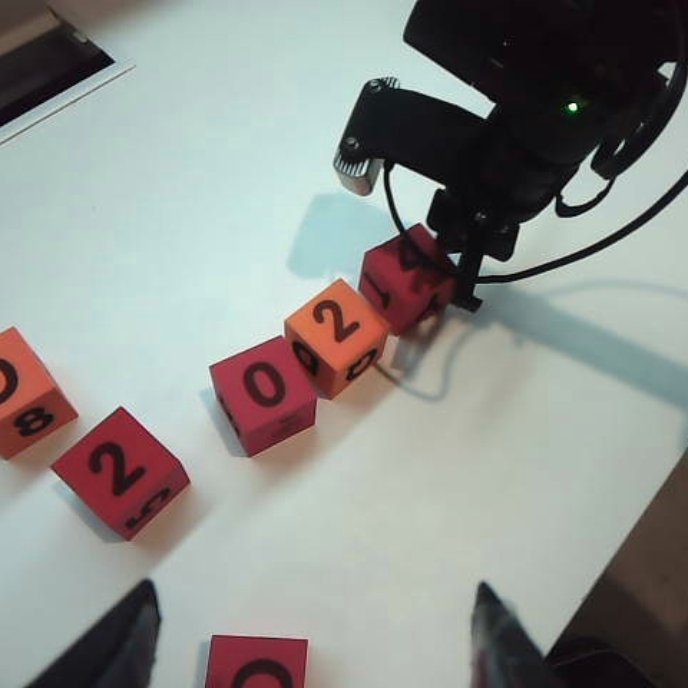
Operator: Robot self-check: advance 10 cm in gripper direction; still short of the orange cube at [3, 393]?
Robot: Yep
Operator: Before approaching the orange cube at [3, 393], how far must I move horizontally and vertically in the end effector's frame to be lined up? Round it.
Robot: 21 cm left and 13 cm down
